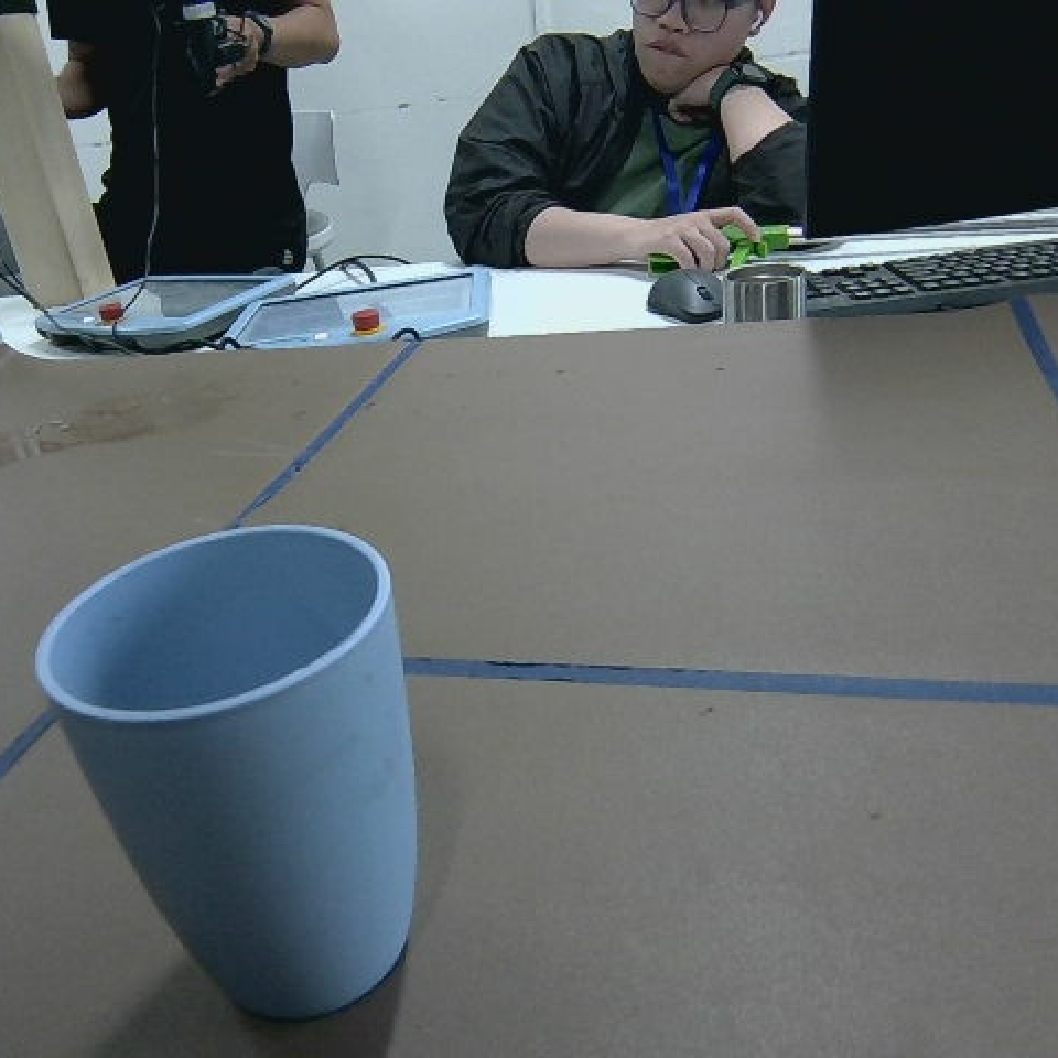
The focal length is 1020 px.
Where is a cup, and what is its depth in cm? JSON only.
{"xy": [212, 715], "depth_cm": 19.3}
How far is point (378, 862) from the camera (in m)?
0.234
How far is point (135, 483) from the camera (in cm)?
59.0
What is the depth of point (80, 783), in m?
0.351
